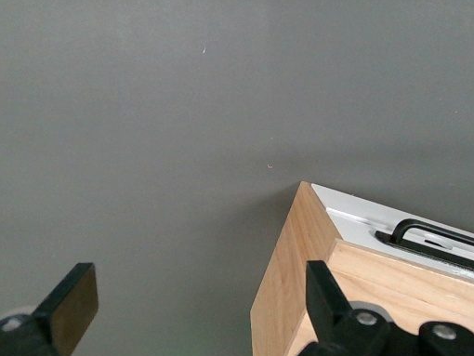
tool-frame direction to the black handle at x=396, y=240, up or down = Down
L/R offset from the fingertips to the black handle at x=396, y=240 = Right by 0.211 metres
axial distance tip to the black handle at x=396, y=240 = 0.252 metres
